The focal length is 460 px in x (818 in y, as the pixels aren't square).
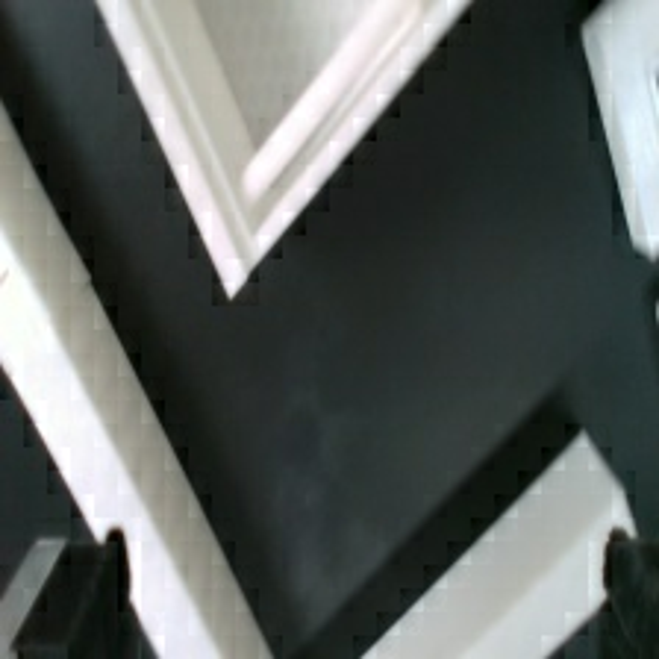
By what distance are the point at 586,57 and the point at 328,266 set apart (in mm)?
110

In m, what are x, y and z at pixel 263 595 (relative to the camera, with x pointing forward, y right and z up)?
(0.216, -0.033, -0.071)

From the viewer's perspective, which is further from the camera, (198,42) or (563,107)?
(563,107)

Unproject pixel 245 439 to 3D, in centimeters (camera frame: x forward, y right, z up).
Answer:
(20.3, -3.9, -2.8)

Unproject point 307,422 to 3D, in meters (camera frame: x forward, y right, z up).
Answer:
(0.202, -0.012, -0.024)

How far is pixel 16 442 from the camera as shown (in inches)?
7.82

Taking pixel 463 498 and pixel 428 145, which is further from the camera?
pixel 463 498

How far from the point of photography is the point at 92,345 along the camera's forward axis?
0.18m

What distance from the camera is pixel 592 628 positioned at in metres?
0.22

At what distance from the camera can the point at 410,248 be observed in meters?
0.19

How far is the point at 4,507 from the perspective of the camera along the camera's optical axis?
0.667 ft

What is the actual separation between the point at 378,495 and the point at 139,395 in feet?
0.34

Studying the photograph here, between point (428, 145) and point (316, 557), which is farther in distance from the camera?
point (316, 557)

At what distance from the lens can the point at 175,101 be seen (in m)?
0.12

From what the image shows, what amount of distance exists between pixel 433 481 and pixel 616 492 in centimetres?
7.0

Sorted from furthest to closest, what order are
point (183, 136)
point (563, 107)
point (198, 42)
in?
1. point (563, 107)
2. point (198, 42)
3. point (183, 136)

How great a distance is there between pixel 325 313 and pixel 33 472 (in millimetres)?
132

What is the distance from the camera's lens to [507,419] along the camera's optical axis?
0.671 ft

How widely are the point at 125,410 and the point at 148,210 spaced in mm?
45

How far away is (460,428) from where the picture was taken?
20.5 centimetres

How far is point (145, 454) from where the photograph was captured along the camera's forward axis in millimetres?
184

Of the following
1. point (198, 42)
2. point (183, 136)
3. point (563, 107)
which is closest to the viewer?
point (183, 136)

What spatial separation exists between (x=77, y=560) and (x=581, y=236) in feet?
0.62
